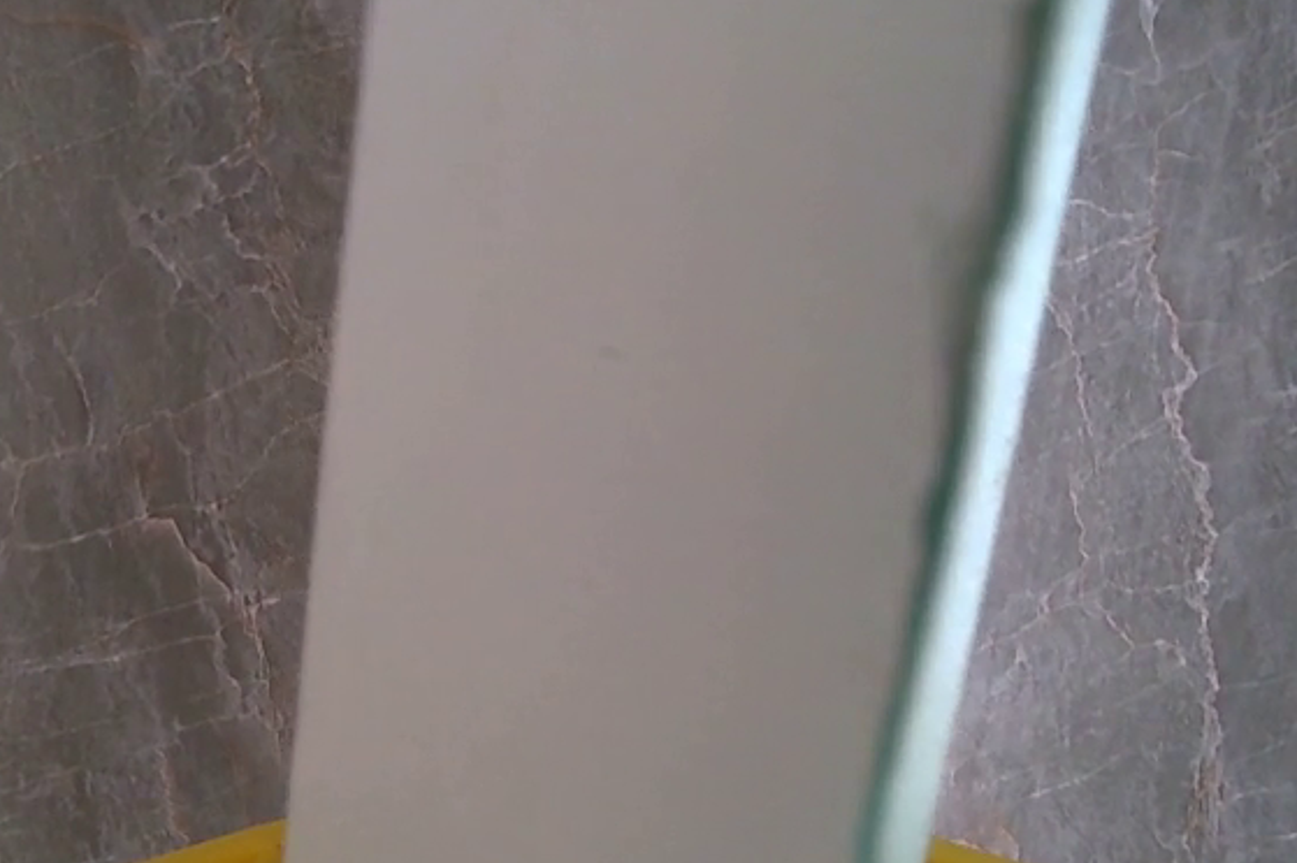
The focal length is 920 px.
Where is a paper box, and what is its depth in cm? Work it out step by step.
Pixel: (625, 544)
Endpoints: (322, 482), (989, 549)
Span in the image = √((989 − 322)² + (549 − 482)²) = 670 px
Actual span ≈ 4.4 cm
Depth = focal length × actual span ÷ span in the image = 920 × 4.4 ÷ 670 = 6.0 cm
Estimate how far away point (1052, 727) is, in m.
0.169
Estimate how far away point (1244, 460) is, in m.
0.163
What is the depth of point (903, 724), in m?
0.059
